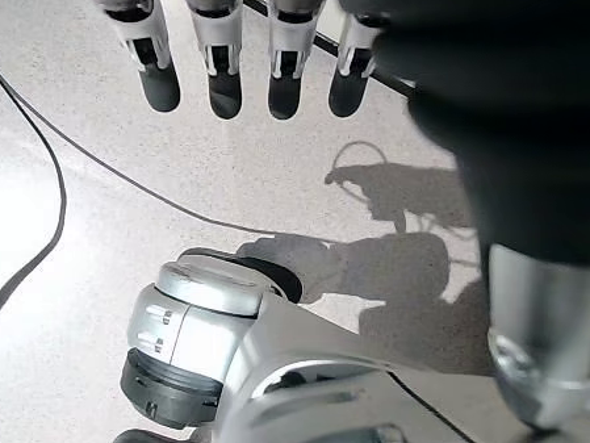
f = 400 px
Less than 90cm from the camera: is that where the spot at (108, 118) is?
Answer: yes
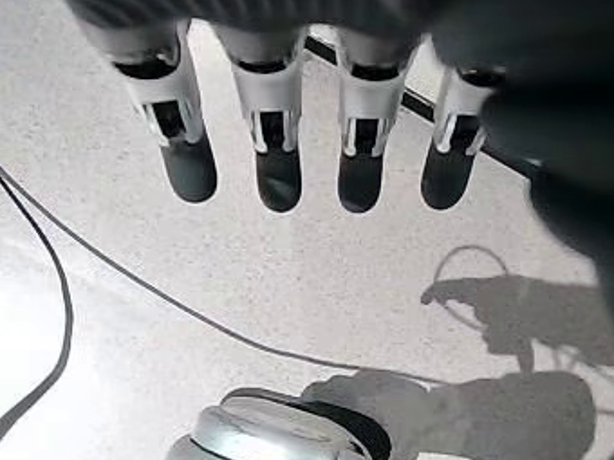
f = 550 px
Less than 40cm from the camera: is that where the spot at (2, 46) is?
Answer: no
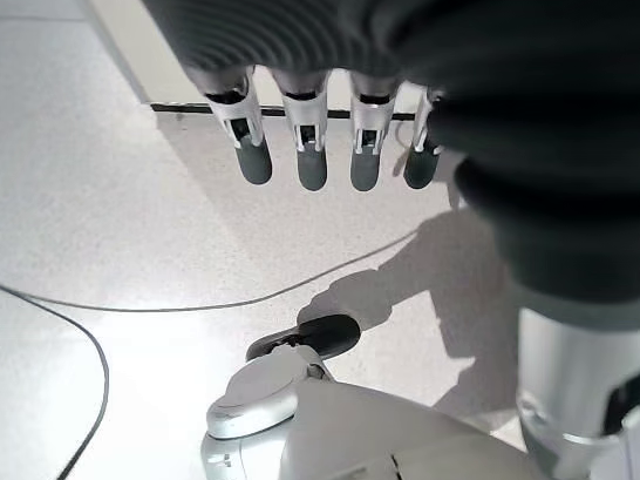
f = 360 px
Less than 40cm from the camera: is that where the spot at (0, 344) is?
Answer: no
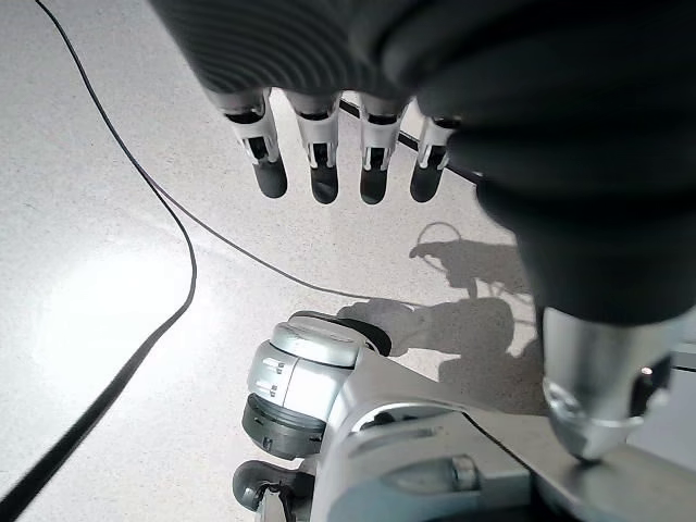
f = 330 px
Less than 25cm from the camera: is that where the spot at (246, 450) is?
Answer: no
